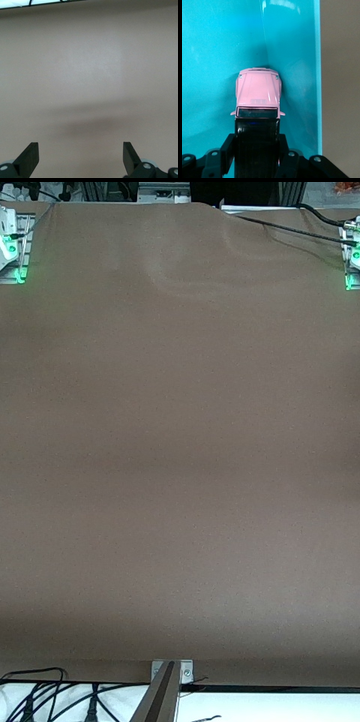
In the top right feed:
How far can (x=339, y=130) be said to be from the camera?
0.264m

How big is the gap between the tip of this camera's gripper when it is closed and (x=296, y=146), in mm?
45

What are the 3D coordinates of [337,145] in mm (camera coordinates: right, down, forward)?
(127, 110, 277)

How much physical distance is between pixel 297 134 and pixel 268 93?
0.188 ft

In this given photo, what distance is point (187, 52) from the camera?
0.149 m

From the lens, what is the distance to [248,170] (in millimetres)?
130

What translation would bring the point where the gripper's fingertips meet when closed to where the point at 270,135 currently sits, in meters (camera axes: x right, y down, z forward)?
(0.014, -0.018, -0.034)

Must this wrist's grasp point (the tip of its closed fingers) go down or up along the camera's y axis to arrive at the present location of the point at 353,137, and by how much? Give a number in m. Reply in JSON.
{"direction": "down", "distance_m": 0.036}

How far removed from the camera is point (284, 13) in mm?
121

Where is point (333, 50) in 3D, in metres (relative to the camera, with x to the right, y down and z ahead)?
(0.088, -0.053, 0.203)

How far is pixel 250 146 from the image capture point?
0.422ft

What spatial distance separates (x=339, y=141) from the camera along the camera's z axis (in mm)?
274

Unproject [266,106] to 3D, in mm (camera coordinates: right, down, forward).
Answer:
(-4, 16, 135)

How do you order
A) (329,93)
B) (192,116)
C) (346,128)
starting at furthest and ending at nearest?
1. (346,128)
2. (329,93)
3. (192,116)

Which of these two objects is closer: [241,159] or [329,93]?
[241,159]

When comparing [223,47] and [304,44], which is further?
[223,47]

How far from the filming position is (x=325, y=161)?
0.105 m

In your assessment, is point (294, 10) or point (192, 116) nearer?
point (294, 10)

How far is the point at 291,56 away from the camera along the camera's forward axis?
126 millimetres

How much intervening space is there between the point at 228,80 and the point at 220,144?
0.093 m

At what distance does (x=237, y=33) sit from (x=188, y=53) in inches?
2.21

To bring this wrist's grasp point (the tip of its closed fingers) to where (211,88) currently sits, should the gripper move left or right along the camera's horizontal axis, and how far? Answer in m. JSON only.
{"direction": "left", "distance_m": 0.055}

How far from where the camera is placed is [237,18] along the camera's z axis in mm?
153

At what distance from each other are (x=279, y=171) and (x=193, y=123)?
13.4 centimetres

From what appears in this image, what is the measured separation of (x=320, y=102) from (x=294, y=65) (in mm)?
38

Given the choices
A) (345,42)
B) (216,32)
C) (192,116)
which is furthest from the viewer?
(345,42)
